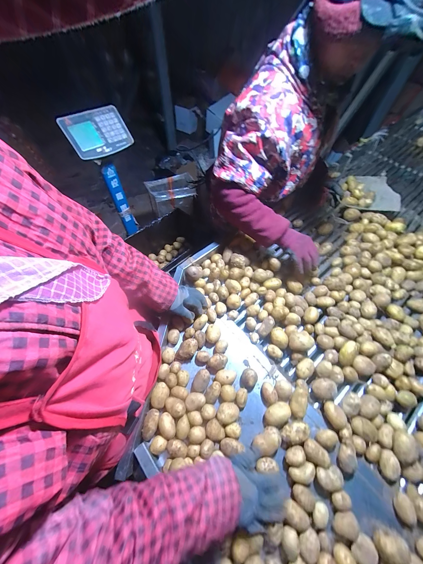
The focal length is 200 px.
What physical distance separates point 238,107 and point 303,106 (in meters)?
0.18

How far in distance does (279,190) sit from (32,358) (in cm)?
76.5

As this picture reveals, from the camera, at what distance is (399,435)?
1.549 feet

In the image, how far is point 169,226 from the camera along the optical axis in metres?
1.29

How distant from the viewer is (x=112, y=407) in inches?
10.49

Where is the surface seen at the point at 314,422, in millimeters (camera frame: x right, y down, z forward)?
(264, 360, 516)

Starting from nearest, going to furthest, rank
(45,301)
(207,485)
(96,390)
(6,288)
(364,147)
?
(6,288) → (45,301) → (96,390) → (207,485) → (364,147)

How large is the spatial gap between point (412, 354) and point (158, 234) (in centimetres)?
132.0

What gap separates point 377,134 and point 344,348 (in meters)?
1.29

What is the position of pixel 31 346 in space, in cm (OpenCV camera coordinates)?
(-14.2, 5.1, 15.8)

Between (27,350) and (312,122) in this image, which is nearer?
(27,350)

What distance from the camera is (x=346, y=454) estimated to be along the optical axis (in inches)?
18.16

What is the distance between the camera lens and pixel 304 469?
45.1 centimetres

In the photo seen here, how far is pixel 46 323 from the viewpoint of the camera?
172 millimetres

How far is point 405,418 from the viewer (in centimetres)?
52.0

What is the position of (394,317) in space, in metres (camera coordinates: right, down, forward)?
(0.566, 0.111, 0.623)

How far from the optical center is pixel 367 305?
617 millimetres

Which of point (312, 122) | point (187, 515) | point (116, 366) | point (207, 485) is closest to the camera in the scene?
point (116, 366)

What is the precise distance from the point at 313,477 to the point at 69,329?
22.93 inches

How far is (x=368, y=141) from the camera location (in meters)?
1.17

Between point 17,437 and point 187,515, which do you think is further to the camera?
point 187,515

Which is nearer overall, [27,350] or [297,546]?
[27,350]

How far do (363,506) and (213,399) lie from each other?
38.6 cm
